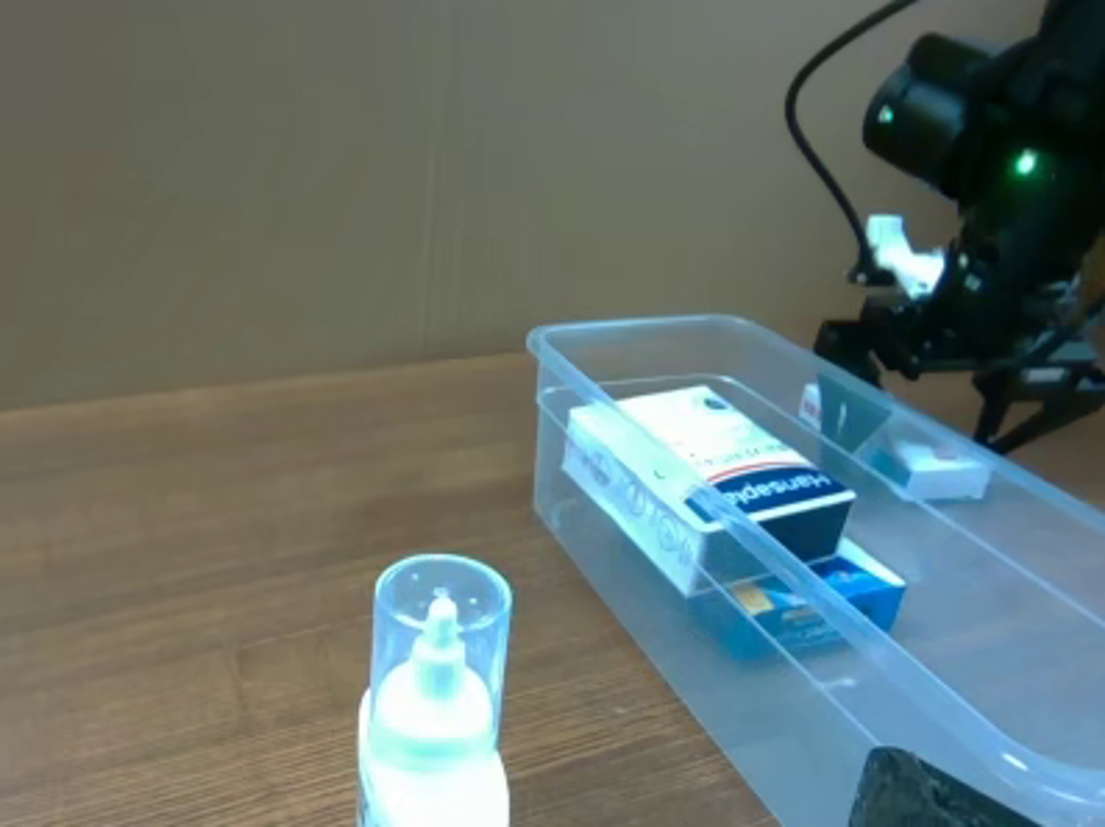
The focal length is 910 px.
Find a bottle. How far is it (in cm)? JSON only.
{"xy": [430, 708], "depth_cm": 18.6}
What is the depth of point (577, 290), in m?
0.69
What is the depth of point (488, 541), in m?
0.46
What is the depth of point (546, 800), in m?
0.32
